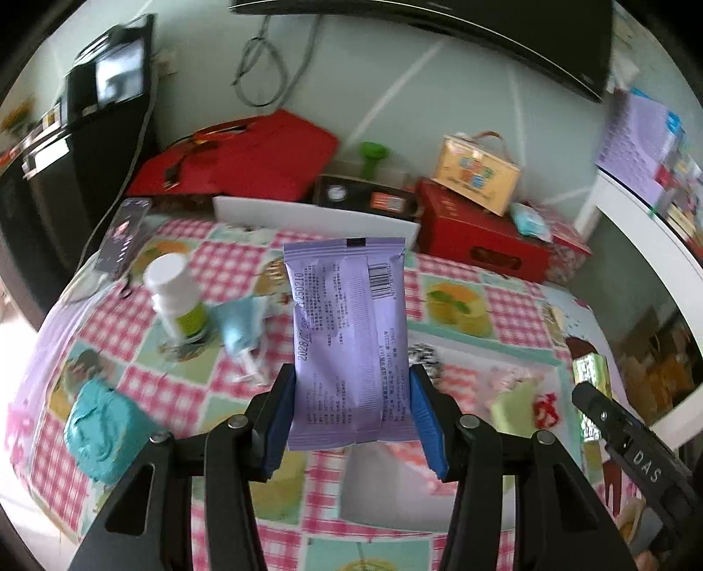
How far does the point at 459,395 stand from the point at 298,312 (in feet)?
0.742

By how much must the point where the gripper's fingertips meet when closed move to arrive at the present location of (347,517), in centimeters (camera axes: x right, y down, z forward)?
(-0.2, 14.0, 3.8)

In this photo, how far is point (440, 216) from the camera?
0.505 meters

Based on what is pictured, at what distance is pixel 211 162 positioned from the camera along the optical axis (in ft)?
1.602

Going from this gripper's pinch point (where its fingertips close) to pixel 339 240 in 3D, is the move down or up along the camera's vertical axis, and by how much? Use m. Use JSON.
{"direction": "up", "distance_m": 0.066}

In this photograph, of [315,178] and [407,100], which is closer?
[315,178]

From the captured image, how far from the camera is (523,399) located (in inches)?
10.02

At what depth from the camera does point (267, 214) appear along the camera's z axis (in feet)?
1.580

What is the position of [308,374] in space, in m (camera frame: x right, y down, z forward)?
(-0.018, 0.031, 0.112)

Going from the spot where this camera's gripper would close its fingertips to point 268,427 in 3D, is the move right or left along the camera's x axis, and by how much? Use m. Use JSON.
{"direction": "left", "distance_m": 0.026}

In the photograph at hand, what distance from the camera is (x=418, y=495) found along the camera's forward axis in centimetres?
20.4

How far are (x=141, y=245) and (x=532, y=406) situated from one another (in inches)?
26.16

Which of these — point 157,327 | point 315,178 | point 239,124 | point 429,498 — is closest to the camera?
point 429,498

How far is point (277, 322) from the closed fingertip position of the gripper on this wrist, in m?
0.217

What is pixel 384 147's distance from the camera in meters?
0.610

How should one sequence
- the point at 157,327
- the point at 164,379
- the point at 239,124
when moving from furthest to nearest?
the point at 239,124 → the point at 157,327 → the point at 164,379

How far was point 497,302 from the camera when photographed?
0.411 m

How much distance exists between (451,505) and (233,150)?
61.5 cm

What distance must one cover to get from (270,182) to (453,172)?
1.408 ft

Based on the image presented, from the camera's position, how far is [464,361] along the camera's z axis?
320 millimetres

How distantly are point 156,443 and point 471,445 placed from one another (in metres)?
0.098

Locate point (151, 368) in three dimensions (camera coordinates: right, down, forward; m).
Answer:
(-0.237, 0.079, 0.250)

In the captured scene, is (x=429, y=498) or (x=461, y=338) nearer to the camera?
(x=429, y=498)

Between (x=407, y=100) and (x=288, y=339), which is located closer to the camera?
(x=288, y=339)

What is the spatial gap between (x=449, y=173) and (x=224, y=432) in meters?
0.684

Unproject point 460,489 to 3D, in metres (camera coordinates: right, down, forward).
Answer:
(0.029, 0.049, 0.053)

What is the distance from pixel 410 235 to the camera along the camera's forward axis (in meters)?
0.488
